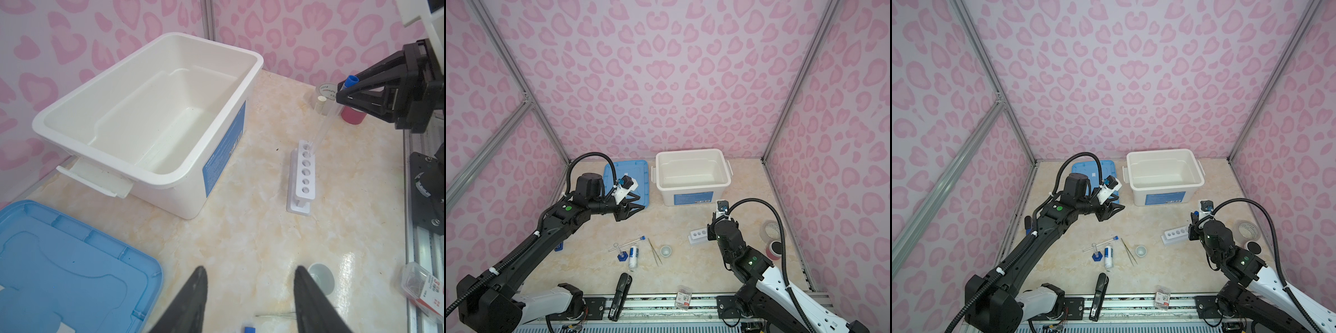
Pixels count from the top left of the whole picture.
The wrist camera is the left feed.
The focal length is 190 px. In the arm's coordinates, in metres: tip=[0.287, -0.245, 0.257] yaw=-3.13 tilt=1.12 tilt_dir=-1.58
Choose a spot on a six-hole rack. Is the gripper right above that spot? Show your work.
Six-hole rack: pixel (304, 175)
Where the gripper would land: (240, 307)
Error right in the image ≈ 0.124 m
Error up in the image ≈ 0.202 m
Image right, in the arm's axes = (cos(yaw), sin(yaw)) = (cos(-3.13), sin(-3.13)) = (-1.000, -0.012)
Image up, in the arm's axes = (-sin(yaw), cos(yaw)) = (0.012, -1.000)
Move = error right · image right + error up · image up = 0.124 · (-1.000, -0.012) + 0.202 · (0.012, -1.000) = (-0.122, -0.203) m
Goal = tip + move = (0.287, -0.245) + (-0.122, -0.203) = (0.165, -0.448) m
Distance to move = √((-0.122)² + (-0.203)²) = 0.237 m
Lined up (within 0.02 m)? 0.237 ≥ 0.02, so no
